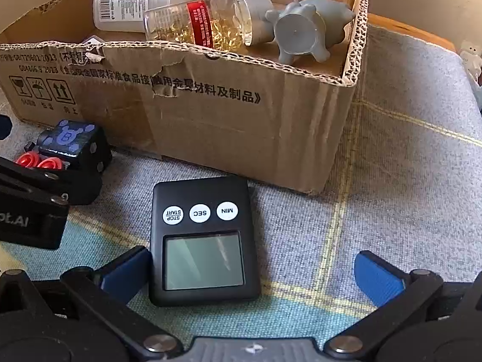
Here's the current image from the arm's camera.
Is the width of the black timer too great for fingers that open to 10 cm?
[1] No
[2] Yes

1

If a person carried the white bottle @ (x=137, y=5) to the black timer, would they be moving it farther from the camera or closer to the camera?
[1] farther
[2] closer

2

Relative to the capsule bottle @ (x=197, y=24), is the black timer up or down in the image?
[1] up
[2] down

2

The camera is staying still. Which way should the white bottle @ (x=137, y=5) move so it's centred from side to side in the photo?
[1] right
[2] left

1

